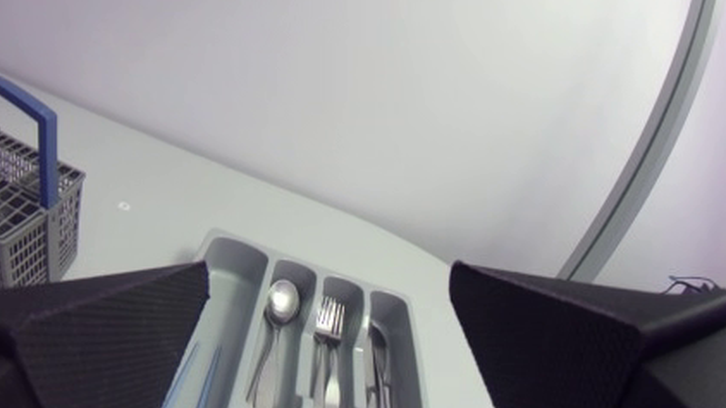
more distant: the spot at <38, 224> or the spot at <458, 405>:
The spot at <458, 405>.
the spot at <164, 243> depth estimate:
19.2 inches.
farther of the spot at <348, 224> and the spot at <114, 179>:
The spot at <348, 224>.
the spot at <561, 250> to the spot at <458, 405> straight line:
25.1 inches.
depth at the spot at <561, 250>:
37.0 inches.
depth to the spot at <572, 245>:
36.8 inches.
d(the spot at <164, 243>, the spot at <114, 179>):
6.7 inches.
